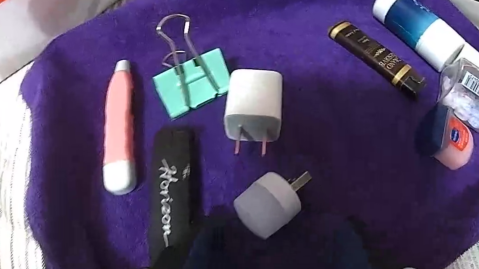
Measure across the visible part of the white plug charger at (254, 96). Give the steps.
True size ~ 3.6 cm
Edges: (251, 140), (256, 69)
Size in pixels = sqrt((256 - 251)**2 + (140 - 69)**2) = 71 px
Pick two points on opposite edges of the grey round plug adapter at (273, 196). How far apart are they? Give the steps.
True size ~ 2.2 cm
Edges: (258, 179), (292, 217)
Size in pixels = sqrt((292 - 258)**2 + (217 - 179)**2) = 51 px
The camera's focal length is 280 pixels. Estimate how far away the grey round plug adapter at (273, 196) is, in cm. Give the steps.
Distance from the camera = focal length * true size / size in pixels = 280 * 2.2 / 51 = 12.1 cm
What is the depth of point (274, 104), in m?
0.13
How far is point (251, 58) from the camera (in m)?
0.17
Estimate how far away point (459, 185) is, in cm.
14.4
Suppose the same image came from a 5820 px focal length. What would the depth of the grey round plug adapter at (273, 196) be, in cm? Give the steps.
Distance from the camera = focal length * true size / size in pixels = 5820 * 2.2 / 51 = 251.1 cm
